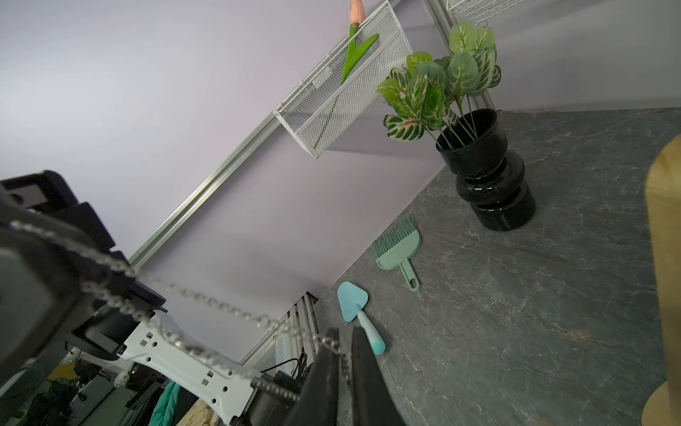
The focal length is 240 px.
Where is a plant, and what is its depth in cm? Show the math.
Pixel: (426, 85)
Edge pixels: (387, 131), (495, 63)
Size in pixels = sqrt((495 - 387)^2 + (131 - 63)^2) = 128 px
Actual size: about 17.4 cm
Depth = focal length * actual size / size in pixels = 240 * 17.4 / 128 = 32.6 cm
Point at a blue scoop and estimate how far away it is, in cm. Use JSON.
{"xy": [353, 298], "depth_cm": 53.8}
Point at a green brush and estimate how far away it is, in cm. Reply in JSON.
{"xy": [398, 244], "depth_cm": 55.7}
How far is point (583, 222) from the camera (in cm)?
34.2
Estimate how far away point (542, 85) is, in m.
0.52
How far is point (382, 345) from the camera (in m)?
0.41
